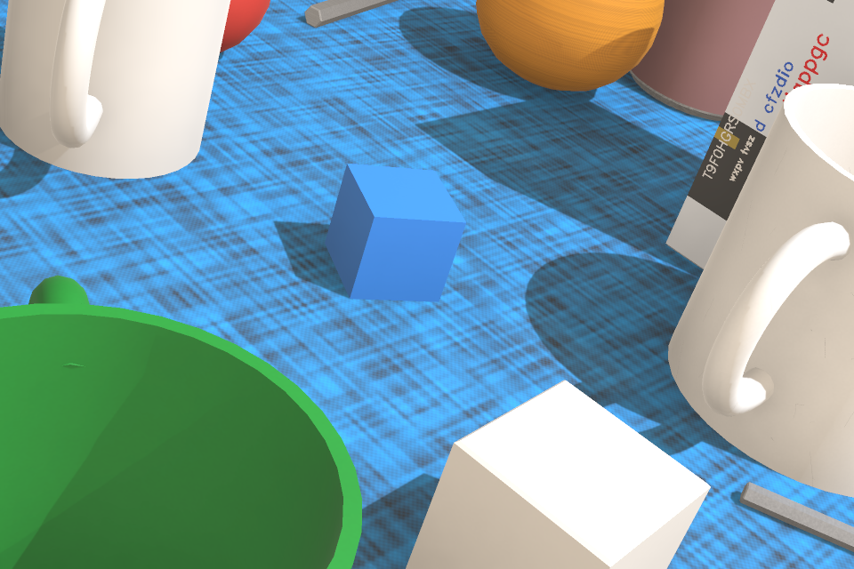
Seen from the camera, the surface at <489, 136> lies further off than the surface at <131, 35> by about 0.129 metres.
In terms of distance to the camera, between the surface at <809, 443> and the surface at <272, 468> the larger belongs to the surface at <809, 443>.
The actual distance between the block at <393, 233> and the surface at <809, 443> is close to 0.133 metres.
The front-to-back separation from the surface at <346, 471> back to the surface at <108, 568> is 0.049 metres.
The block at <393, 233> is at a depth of 0.373 metres.
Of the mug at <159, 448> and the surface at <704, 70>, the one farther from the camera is the surface at <704, 70>.
